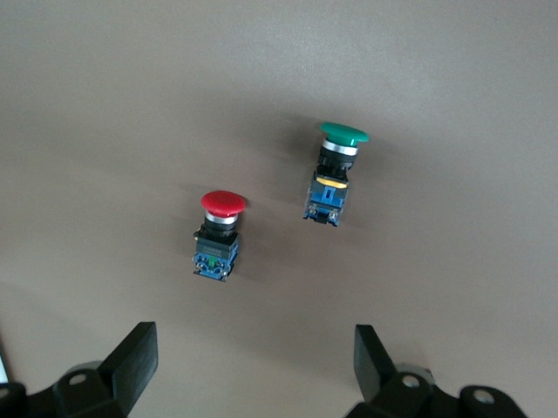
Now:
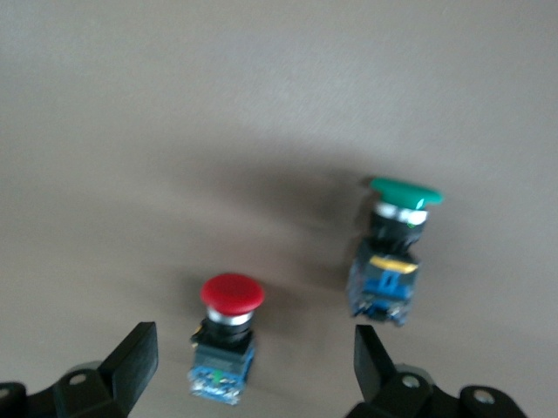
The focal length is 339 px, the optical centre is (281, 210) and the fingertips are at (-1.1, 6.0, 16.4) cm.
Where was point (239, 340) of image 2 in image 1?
[228, 236]
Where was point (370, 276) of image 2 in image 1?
[316, 190]
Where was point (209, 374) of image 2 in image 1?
[206, 259]
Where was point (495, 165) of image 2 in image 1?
[412, 116]
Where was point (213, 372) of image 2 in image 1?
[209, 257]
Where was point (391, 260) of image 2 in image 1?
[328, 179]
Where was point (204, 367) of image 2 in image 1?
[203, 253]
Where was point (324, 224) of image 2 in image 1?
[290, 156]
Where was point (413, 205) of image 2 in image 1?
[348, 142]
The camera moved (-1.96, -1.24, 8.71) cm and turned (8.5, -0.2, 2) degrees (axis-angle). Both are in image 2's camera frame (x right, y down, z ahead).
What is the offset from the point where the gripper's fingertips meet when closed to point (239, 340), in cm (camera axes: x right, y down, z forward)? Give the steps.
Match in image 1: (228, 236)
Lens distortion: small
Without the rotation = (228, 236) rotated by (-8.5, 0.2, -2) degrees = (230, 289)
Shift in y = 289 − 340 = -51 px
Pixels from centre = 289 − 210 = 79 px
Depth = (focal length × move down − pixels from centre × move ahead) ÷ shift = (339 × (-1.24) − 79 × 8.71) ÷ (-51) = (-420.36 − 688.09) ÷ (-51) = -1108.45 ÷ (-51) = 21.7 cm
Right of the camera = (x − centre x) × depth ÷ focal length = (239 − 281) × 21.7 ÷ 339 = -2.7 cm
Down from the camera = (y − centre y) × depth ÷ focal length = (340 − 210) × 21.7 ÷ 339 = 8.3 cm
Offset = (right, down, depth) − fingertips = (-2.7, 8.3, 21.7) − (-1.1, 6.0, 16.4) = (-1.6, 2.3, 5.3) cm
Between the fingers? no
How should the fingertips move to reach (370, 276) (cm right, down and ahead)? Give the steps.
Match in image 1: (316, 190)
Lens distortion: small
Without the rotation = (316, 190) rotated by (-8.5, 0.2, -2) degrees = (317, 239)
Shift in x = 317 − 370 = -53 px
Pixels from centre = 317 − 281 = 36 px
Depth = (focal length × move right − pixels from centre × move ahead) ÷ shift = (339 × (-1.96) − 36 × 8.71) ÷ (-53) = (-664.44 − 313.56) ÷ (-53) = -978 ÷ (-53) = 18.5 cm
Right of the camera = (x − centre x) × depth ÷ focal length = (370 − 281) × 18.5 ÷ 339 = 4.9 cm
Down from the camera = (y − centre y) × depth ÷ focal length = (276 − 210) × 18.5 ÷ 339 = 3.6 cm
Offset = (right, down, depth) − fingertips = (4.9, 3.6, 18.5) − (-1.1, 6.0, 16.4) = (6.0, -2.4, 2.1) cm
Between the fingers? no
